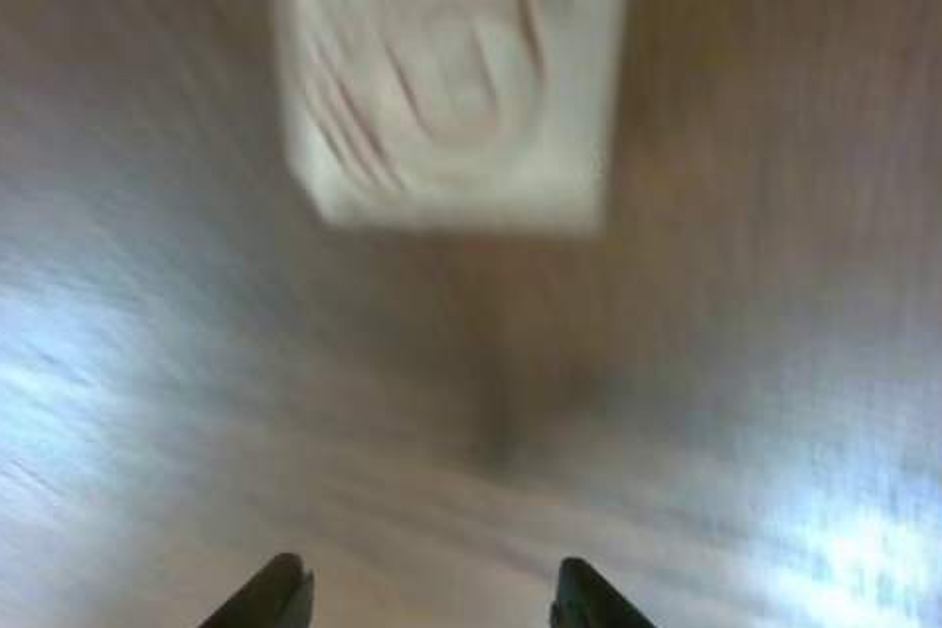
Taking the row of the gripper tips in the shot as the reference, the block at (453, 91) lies above it.
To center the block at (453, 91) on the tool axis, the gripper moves 0.4 cm right and 6.7 cm up.
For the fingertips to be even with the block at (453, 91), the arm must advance 2.3 cm.
